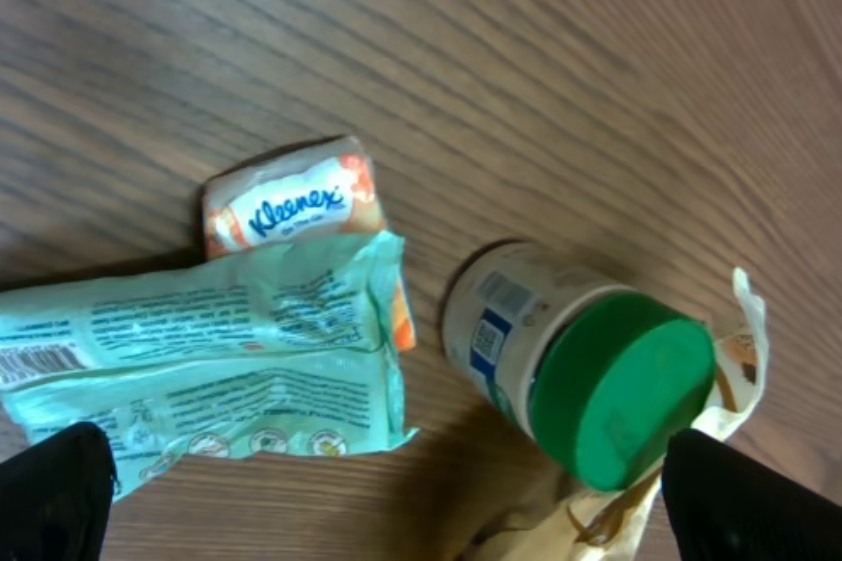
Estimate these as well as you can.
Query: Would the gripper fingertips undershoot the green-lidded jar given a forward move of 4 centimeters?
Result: yes
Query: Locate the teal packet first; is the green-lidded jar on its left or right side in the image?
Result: right
